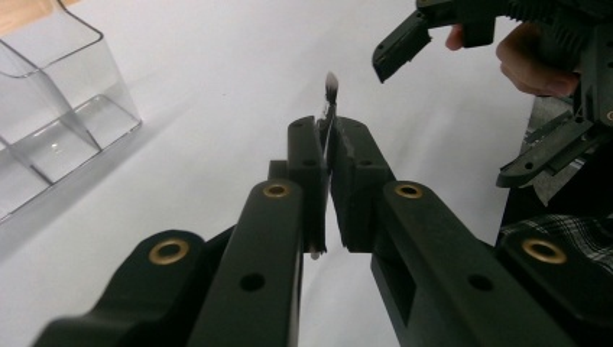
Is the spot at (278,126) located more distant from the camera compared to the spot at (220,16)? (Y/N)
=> N
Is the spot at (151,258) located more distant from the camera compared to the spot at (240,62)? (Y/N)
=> N
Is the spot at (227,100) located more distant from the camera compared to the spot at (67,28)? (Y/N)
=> Y
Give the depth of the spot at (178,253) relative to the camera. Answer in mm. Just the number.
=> 63
